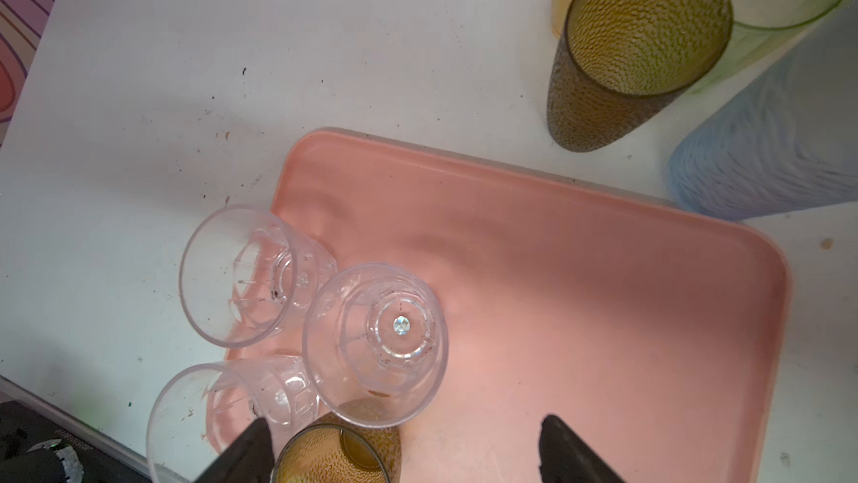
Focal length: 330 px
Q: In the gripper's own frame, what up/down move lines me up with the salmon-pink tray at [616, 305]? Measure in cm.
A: 5.7 cm down.
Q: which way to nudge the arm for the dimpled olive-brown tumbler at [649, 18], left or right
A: Right.
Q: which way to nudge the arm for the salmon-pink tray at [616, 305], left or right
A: Right.
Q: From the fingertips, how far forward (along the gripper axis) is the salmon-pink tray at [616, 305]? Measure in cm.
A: Roughly 13.9 cm.
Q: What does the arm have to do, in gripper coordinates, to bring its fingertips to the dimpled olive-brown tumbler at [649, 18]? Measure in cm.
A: 14.2 cm right, 11.4 cm up, 16.5 cm forward.
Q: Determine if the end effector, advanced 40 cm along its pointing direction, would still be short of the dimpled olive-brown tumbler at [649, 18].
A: No.
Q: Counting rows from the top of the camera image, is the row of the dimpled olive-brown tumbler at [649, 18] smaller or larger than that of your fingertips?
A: Smaller.
